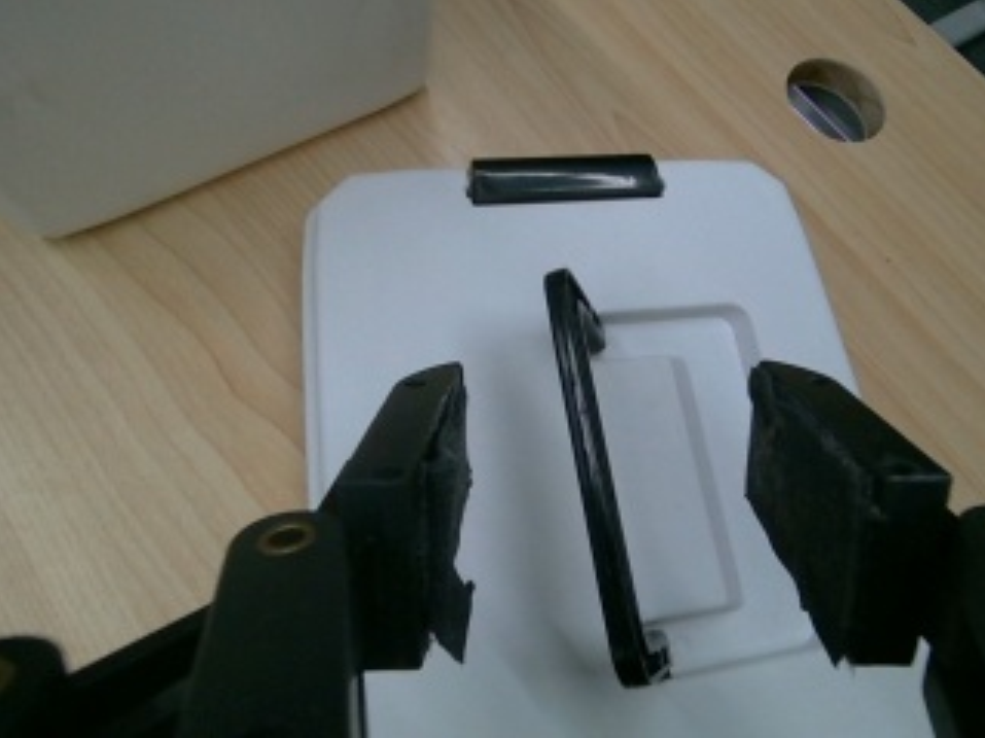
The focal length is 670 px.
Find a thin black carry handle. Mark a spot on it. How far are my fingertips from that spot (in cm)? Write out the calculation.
Where the fingertips would meet: pixel (604, 406), depth ≈ 11.2 cm
Thin black carry handle: pixel (640, 656), depth ≈ 15.6 cm
Ahead = object depth − fingertip depth = 15.6 − 11.2 = 4.4 cm
Right of the fingertips ≈ 1.2 cm
Down from the fingertips ≈ 6.1 cm
Distance = √(ahead² + right² + down²) = √(4.4² + 1.2² + 6.1²) = 7.6 cm
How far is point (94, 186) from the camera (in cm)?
20.8
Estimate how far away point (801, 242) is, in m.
0.25
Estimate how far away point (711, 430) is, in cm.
21.6
